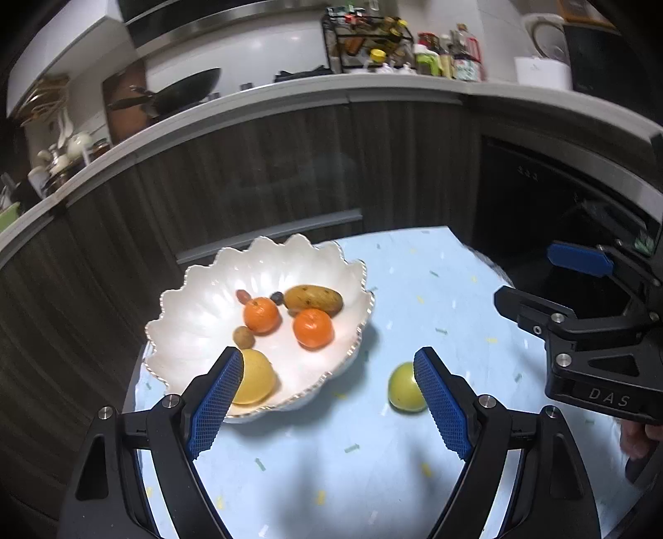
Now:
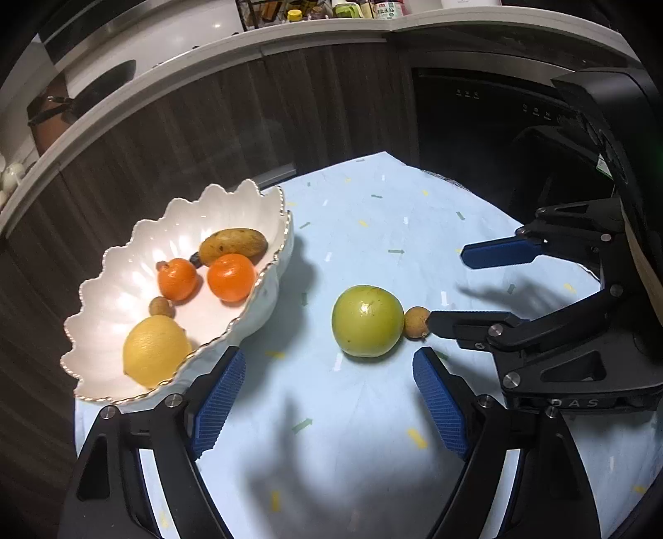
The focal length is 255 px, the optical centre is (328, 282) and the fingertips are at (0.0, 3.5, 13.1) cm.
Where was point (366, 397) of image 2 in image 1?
[399, 436]
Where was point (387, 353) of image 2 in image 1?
[421, 410]
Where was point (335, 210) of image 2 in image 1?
[399, 280]
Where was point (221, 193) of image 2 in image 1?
[306, 245]
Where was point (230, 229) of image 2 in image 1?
[315, 286]
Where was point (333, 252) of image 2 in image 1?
[393, 321]
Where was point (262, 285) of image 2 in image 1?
[351, 353]
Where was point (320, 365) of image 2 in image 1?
[371, 409]
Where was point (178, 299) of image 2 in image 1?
[260, 331]
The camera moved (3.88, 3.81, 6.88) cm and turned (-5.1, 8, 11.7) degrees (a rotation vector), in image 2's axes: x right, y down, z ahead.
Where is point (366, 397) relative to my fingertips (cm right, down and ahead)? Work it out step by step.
Match in image 1: (399, 436)
Lens distortion: too large to triangulate
Depth ≈ 15.2 cm
Right of the camera ≈ 2.5 cm
Down from the camera ≈ 7.4 cm
Offset = (right, down, depth) - fingertips = (2.5, 7.4, 15.2) - (0.0, 3.5, 13.1) = (2.5, 3.9, 2.1) cm
If I closed now, would that point be between the fingertips? no
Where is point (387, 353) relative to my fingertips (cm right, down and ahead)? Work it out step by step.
Match in image 1: (421, 410)
Lens distortion: too large to triangulate
Depth ≈ 17.0 cm
Right of the camera ≈ 4.1 cm
Down from the camera ≈ 5.0 cm
Offset = (right, down, depth) - fingertips = (4.1, 5.0, 17.0) - (0.0, 3.5, 13.1) = (4.1, 1.5, 3.9) cm
If I closed now, would that point be between the fingertips? no
